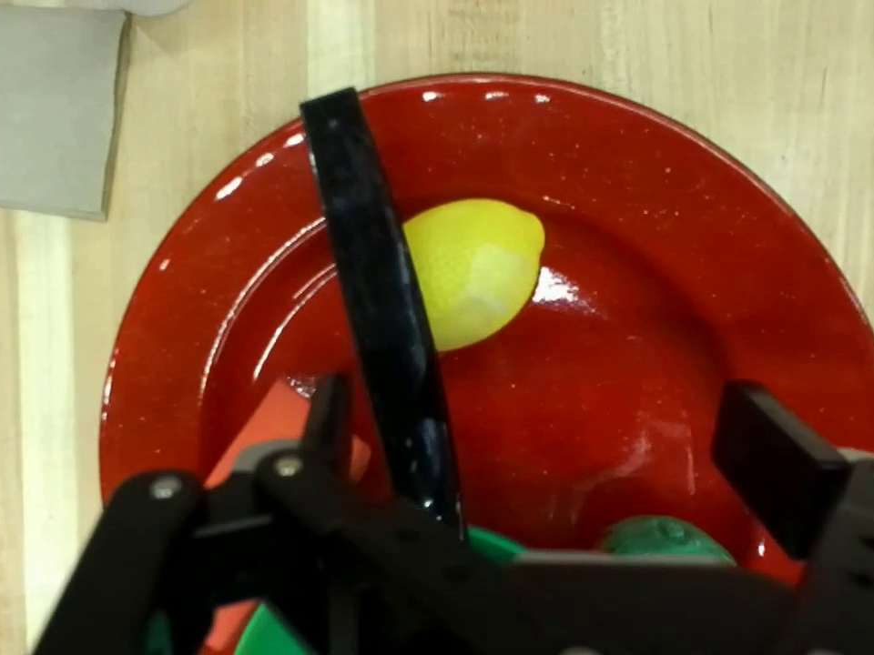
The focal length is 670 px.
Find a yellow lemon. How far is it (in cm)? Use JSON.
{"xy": [482, 274], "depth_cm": 20.3}
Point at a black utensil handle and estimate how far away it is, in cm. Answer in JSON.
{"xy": [387, 310], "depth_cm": 16.5}
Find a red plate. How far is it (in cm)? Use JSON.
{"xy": [651, 155], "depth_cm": 20.6}
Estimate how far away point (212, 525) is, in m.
0.107
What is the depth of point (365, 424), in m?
0.231
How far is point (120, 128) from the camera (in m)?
0.268
